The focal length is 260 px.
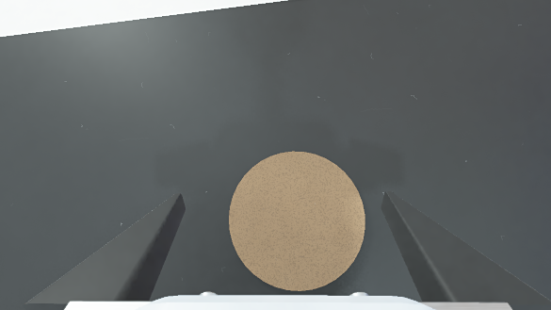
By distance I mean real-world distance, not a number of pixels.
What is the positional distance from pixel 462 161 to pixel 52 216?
0.909ft

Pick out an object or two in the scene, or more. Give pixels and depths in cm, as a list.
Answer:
- coaster (297, 220): 16.5 cm

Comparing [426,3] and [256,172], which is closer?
[256,172]

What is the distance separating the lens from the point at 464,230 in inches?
6.44

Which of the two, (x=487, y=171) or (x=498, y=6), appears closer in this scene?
(x=487, y=171)

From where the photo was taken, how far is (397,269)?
0.522 feet

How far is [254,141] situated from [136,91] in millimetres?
99

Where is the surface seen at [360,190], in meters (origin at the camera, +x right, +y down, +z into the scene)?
(0.056, 0.024, 0.172)

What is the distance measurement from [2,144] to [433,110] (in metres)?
0.311

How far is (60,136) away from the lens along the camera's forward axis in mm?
190

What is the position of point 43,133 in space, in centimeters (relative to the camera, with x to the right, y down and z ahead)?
(-16.9, -1.6, 19.1)

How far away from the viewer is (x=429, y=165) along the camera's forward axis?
0.573 feet

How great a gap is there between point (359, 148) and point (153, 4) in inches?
49.10

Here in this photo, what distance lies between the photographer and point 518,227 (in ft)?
0.534

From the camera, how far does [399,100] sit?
7.38 inches

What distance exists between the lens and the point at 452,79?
0.190m

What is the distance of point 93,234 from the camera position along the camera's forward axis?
0.562 feet
